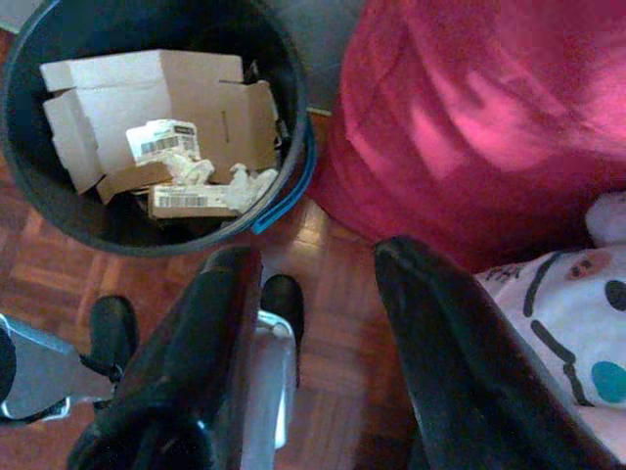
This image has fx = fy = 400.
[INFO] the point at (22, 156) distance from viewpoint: 368mm
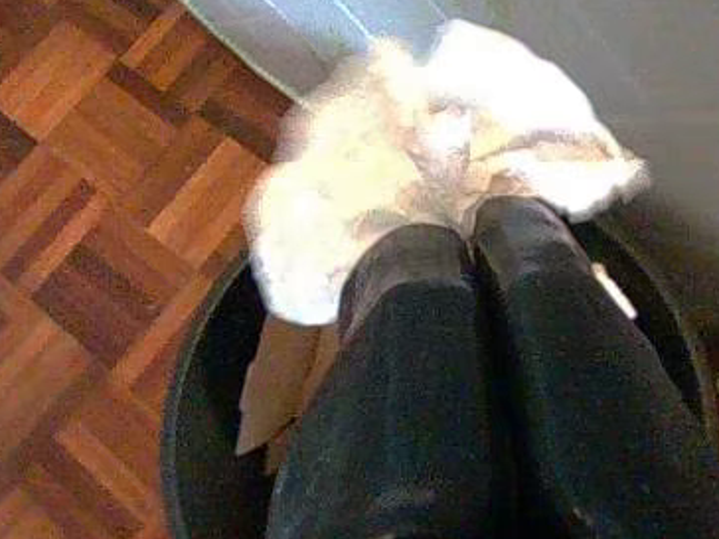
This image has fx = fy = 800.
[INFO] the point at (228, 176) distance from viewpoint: 799mm
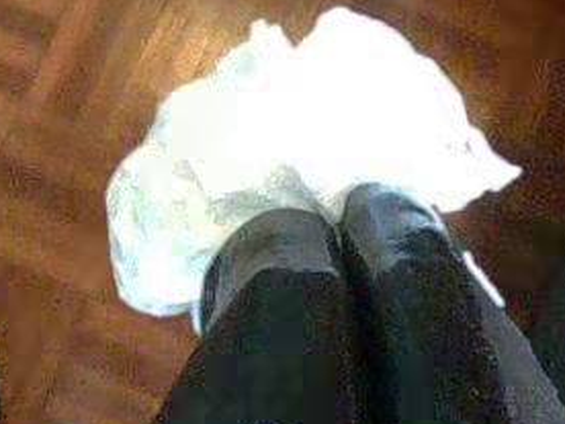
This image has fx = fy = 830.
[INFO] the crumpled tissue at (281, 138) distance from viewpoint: 104mm
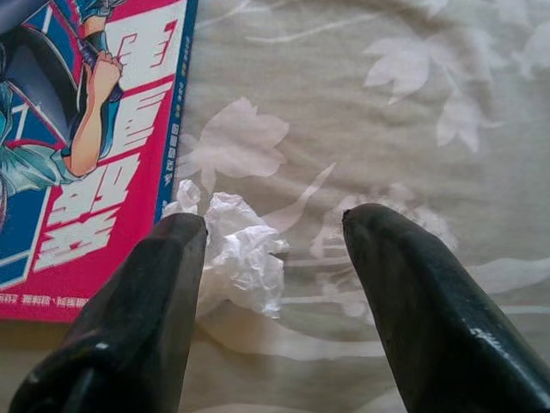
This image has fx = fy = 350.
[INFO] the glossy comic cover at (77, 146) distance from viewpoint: 143mm
